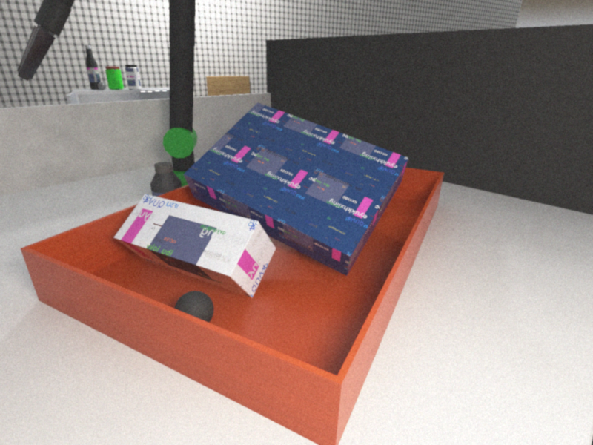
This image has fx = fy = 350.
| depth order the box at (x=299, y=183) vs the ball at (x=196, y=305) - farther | box |
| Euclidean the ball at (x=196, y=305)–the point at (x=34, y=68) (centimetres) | 70 |
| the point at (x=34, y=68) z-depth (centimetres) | 73 |
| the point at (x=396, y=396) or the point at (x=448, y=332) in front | point at (x=396, y=396) |
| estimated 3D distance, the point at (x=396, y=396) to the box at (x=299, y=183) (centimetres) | 30 |
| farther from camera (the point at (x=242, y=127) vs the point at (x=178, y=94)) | point at (x=178, y=94) |
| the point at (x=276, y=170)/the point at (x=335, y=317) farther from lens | point at (x=276, y=170) |
